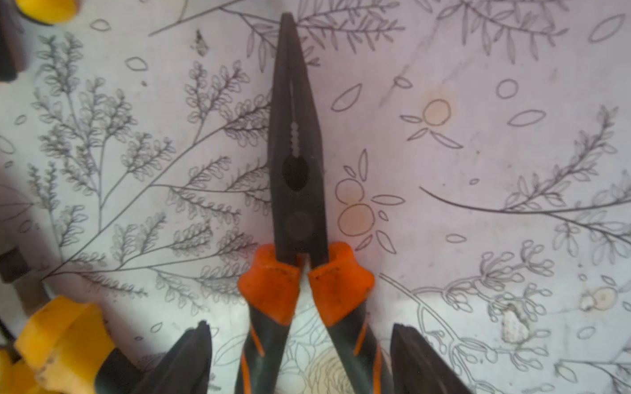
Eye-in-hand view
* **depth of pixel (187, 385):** 86 mm
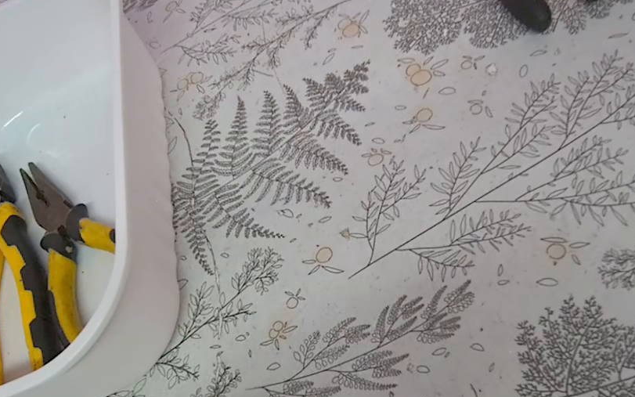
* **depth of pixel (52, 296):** 279 mm
